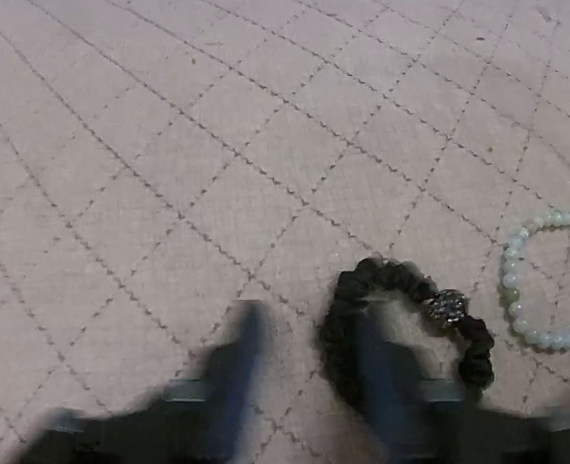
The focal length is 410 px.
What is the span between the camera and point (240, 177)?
152mm

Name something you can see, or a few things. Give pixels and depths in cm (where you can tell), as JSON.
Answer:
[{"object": "black bead bracelet", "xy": [476, 350]}, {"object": "pale green-white bead bracelet", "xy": [516, 294]}, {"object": "pink quilted bed", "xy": [250, 160], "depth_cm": 15.5}]

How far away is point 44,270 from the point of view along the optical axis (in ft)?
0.432

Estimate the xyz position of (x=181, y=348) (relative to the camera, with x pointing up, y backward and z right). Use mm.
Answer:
(-37, -121, -32)

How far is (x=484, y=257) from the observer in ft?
0.444

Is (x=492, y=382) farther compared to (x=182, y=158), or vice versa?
(x=182, y=158)

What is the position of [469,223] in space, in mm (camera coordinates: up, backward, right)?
(3, -142, 69)

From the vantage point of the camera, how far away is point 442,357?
0.119 meters

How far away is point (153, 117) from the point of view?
0.167 metres

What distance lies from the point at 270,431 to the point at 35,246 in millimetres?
109

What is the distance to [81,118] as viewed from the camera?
6.61 inches

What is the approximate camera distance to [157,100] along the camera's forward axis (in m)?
0.172

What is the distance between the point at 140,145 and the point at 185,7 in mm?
110

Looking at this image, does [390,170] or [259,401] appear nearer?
[259,401]

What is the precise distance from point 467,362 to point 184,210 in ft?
0.359

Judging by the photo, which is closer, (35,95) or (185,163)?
(185,163)

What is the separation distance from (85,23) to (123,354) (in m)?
0.204

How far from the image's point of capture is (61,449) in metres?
0.060
